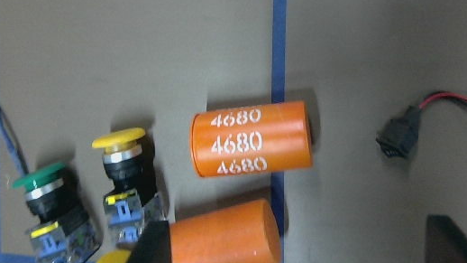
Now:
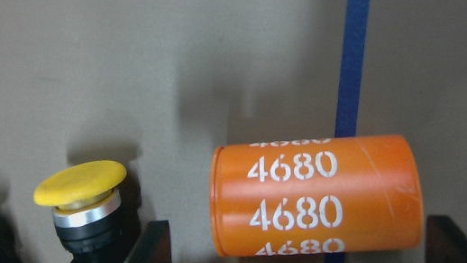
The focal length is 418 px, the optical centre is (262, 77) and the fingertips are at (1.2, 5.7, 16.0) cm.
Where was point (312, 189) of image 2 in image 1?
[246, 129]
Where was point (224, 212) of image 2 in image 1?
[197, 147]
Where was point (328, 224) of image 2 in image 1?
[255, 148]
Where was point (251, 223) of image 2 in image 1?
[212, 150]
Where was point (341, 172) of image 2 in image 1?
[262, 119]
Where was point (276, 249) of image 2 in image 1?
[228, 167]
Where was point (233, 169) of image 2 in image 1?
[203, 123]
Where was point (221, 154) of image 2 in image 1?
[197, 117]
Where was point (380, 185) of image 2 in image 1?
[283, 126]
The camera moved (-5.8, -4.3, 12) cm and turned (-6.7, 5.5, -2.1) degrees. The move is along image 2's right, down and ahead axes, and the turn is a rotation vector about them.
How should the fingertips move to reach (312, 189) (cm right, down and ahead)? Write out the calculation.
Same point in image 1: (246, 129)
Lens distortion: small
Without the rotation = (246, 129) rotated by (6.7, -5.5, 2.1) degrees = (205, 79)
Shift in y = 79 - 189 = -110 px
Pixels from centre = 79 - 77 = 2 px
Depth = (focal length * move down - pixels from centre * move ahead) / shift = (418 * (-4.3) - 2 * 12) / (-110) = (-1797.4 - 24) / (-110) = -1821.4 / (-110) = 16.6 cm
Right of the camera = (x - centre x) * depth / focal length = (312 - 262) * 16.6 / 418 = 2.0 cm
Down from the camera = (y - centre y) * depth / focal length = (189 - 77) * 16.6 / 418 = 4.4 cm
From the fingertips = (right, down, depth) - fingertips = (2.0, 4.4, 16.6) - (1.2, 5.7, 16.0) = (0.8, -1.3, 0.6) cm
Between the fingers? maybe
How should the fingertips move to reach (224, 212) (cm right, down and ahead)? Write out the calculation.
Same point in image 1: (197, 147)
Lens distortion: small
Without the rotation = (197, 147) rotated by (6.7, -5.5, 2.1) degrees = (155, 95)
Shift in y = 95 - 212 = -117 px
Pixels from centre = 95 - 77 = 18 px
Depth = (focal length * move down - pixels from centre * move ahead) / shift = (418 * (-4.3) - 18 * 12) / (-117) = (-1797.4 - 216) / (-117) = -2013.4 / (-117) = 17.2 cm
Right of the camera = (x - centre x) * depth / focal length = (224 - 262) * 17.2 / 418 = -1.6 cm
Down from the camera = (y - centre y) * depth / focal length = (212 - 77) * 17.2 / 418 = 5.6 cm
From the fingertips = (right, down, depth) - fingertips = (-1.6, 5.6, 17.2) - (1.2, 5.7, 16.0) = (-2.8, -0.1, 1.2) cm
Between the fingers? maybe
